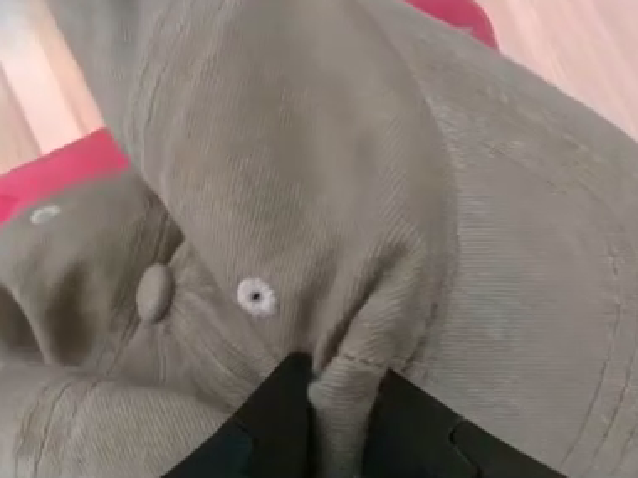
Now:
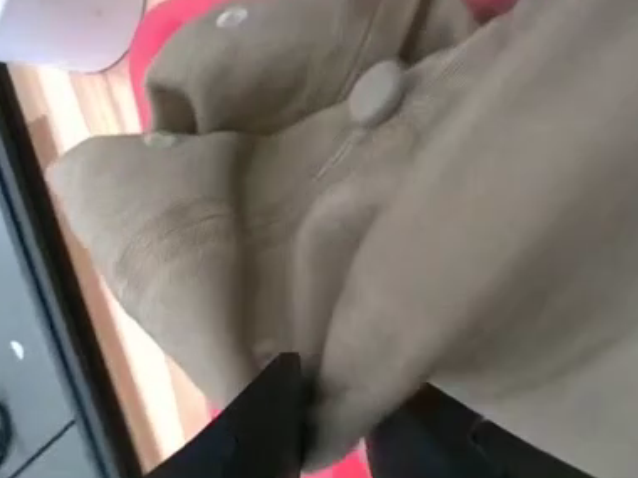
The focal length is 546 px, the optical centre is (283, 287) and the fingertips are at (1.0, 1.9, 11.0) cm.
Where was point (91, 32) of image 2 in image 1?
out of view
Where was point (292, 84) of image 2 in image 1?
[105, 270]
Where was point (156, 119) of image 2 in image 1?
out of view
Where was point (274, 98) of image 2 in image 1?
[90, 283]
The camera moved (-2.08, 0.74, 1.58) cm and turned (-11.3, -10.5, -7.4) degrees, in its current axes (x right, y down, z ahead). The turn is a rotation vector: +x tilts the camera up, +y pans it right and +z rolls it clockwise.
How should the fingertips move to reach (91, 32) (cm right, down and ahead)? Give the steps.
Match in image 1: out of view, so can't triangulate
Estimated depth ≈ 23.8 cm
Right of the camera ≈ -8.5 cm
Down from the camera ≈ -11.2 cm
Offset = (right, down, depth) − fingertips = (-8.5, -11.2, 23.8) − (1.0, 1.9, 11.0) = (-9.5, -13.1, 12.8) cm
Is that point where the fingertips would close? no
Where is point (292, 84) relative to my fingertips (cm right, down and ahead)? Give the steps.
Match in image 1: (105, 270)
Lens distortion: small
Without the rotation = (105, 270) rotated by (11.3, 10.5, 7.4) degrees = (218, 147)
Shift in x = 218 − 292 = -74 px
Pixels from centre = 218 − 283 = -65 px
Depth = (focal length × move right − pixels from centre × move ahead) / shift = (546 × (-2.08) − (-65) × 1.58) / (-74) = (-1135.68 − (-102.7)) / (-74) = -1032.98 / (-74) = 14.0 cm
Right of the camera = (x − centre x) × depth / focal length = (292 − 283) × 14.0 / 546 = 0.2 cm
Down from the camera = (y − centre y) × depth / focal length = (84 − 287) × 14.0 / 546 = -5.2 cm
Offset = (right, down, depth) − fingertips = (0.2, -5.2, 14.0) − (1.0, 1.9, 11.0) = (-0.8, -7.1, 3.0) cm
Is that point where the fingertips would close? no
